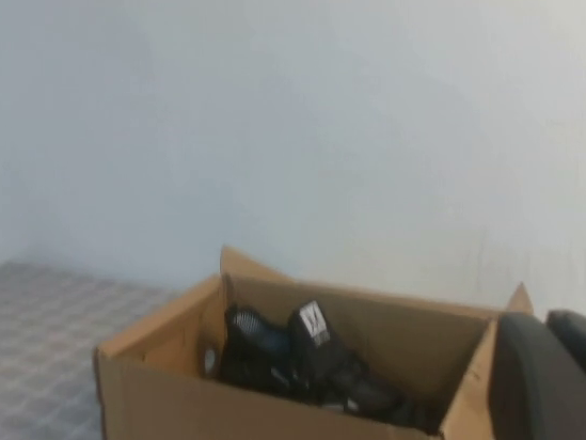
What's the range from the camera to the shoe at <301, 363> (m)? Estimated at 0.628 metres.
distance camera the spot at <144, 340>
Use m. Close to 0.614 metres.
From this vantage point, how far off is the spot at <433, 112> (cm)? It's 76.3 centimetres away.
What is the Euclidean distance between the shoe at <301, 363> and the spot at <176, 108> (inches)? It comes to 18.0 inches.
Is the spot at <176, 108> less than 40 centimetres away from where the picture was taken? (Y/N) N
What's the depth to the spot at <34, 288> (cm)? It's 102.1 centimetres away.
